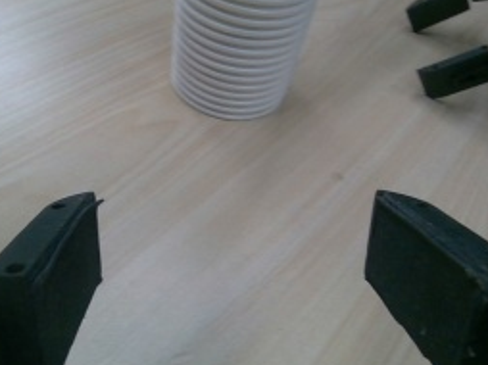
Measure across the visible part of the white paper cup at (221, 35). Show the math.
Actual span ≈ 6.9 cm
Opposite edges: (173, 33), (302, 41)
Span in pixels = √((302 − 173)² + (41 − 33)²) = 129 px
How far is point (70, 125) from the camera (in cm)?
22.6
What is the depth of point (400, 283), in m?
0.085
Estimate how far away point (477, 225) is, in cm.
21.8
